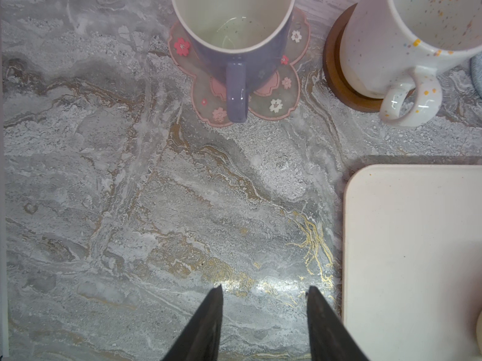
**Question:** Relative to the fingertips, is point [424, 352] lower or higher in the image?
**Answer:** lower

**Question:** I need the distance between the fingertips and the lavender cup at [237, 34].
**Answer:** 242 millimetres

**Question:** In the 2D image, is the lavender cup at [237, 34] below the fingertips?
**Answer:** no

